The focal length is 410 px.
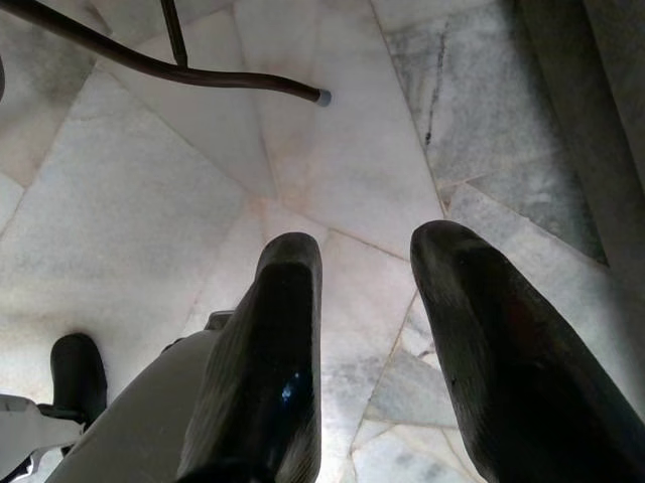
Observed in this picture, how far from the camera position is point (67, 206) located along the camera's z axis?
0.64 metres

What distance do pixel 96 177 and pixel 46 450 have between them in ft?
1.28

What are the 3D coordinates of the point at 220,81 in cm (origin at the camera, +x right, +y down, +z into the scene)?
(-14.1, -21.0, 54.5)

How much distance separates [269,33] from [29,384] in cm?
68.1

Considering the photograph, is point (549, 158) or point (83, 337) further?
point (549, 158)

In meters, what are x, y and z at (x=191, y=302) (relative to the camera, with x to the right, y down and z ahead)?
(-0.211, 0.104, 0.642)

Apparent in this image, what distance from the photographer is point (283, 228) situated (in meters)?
0.66

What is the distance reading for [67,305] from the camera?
0.63 meters

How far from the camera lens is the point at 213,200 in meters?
0.66

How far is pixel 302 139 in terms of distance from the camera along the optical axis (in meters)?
0.68

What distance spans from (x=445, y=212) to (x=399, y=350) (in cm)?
24.0

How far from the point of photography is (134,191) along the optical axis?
65.2cm

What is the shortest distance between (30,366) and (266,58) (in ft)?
2.02

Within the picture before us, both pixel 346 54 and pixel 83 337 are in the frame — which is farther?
pixel 346 54

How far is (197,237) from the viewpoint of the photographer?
0.65 meters

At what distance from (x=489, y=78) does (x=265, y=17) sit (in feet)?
1.33

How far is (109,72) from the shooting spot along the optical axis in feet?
2.19

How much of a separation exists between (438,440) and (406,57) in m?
0.64

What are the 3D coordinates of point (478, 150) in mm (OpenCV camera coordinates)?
(262, -148, 697)

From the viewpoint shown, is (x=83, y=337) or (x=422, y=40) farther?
(x=422, y=40)

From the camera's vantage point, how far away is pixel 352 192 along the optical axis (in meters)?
0.68
